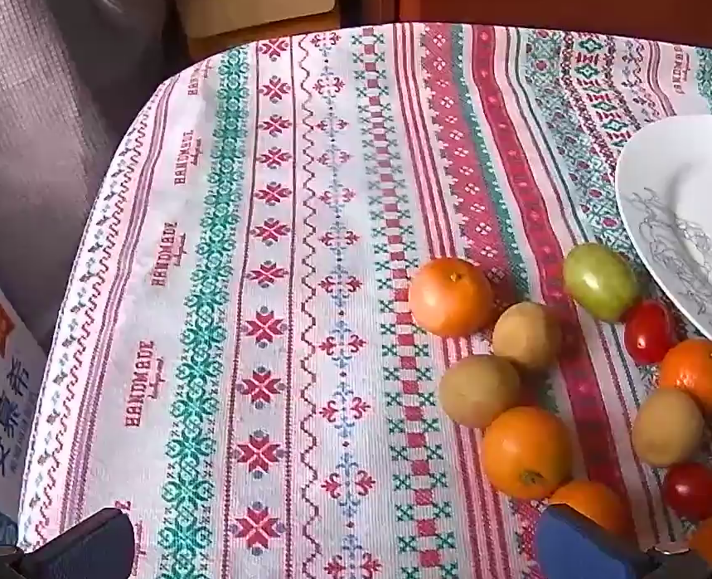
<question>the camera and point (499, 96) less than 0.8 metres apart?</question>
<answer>Yes.</answer>
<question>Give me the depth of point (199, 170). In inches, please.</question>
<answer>12.7 inches, roughly.</answer>
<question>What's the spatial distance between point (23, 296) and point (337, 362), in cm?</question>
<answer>Just about 36.0 centimetres.</answer>
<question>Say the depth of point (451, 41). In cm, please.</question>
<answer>That's 35.3 centimetres.</answer>
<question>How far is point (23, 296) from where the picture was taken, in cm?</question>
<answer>I'd say 47.3 centimetres.</answer>
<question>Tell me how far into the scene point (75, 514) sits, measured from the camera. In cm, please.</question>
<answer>It's 19.8 centimetres away.</answer>
